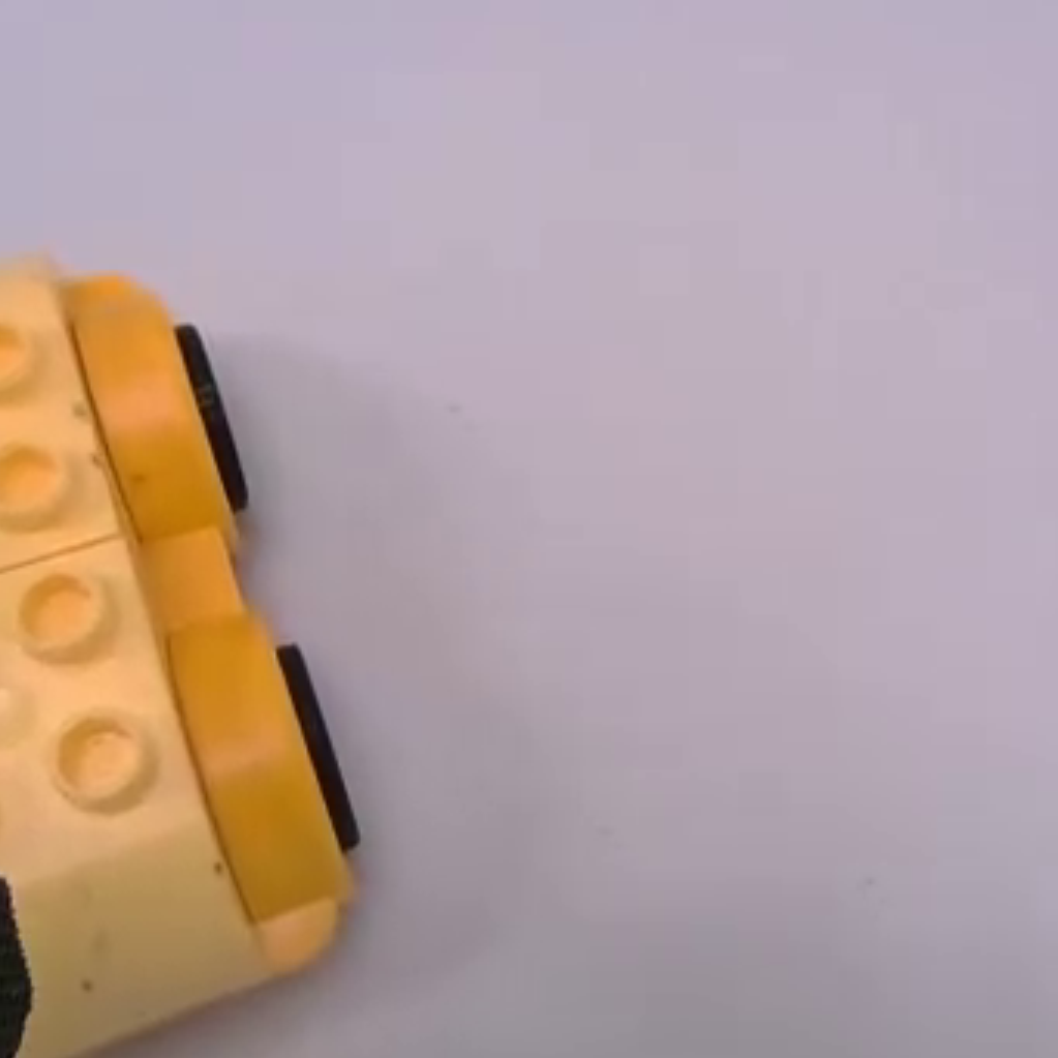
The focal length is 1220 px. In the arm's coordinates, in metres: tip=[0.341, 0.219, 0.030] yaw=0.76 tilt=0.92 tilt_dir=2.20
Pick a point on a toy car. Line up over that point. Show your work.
Toy car: at (246, 730)
Where the gripper would land: (517, 989)
Error right in the picture: about -0.034 m
Error up in the picture: about 0.024 m
Picture right, in the arm's axes = (cos(yaw), sin(yaw)) = (cos(0.76), sin(0.76)) = (0.725, 0.689)
Picture up, in the arm's axes = (-sin(yaw), cos(yaw)) = (-0.689, 0.725)
Move = error right * picture right + error up * picture up = -0.034 * (0.725, 0.689) + 0.024 * (-0.689, 0.725) = (-0.041, -0.006) m
Goal = tip + move = (0.341, 0.219) + (-0.041, -0.006) = (0.300, 0.213) m
Length of the move = sqrt((-0.041)^2 + (-0.006)^2) = 0.041 m
Lined up already (within 0.02 m)? 0.041 >= 0.02, so no
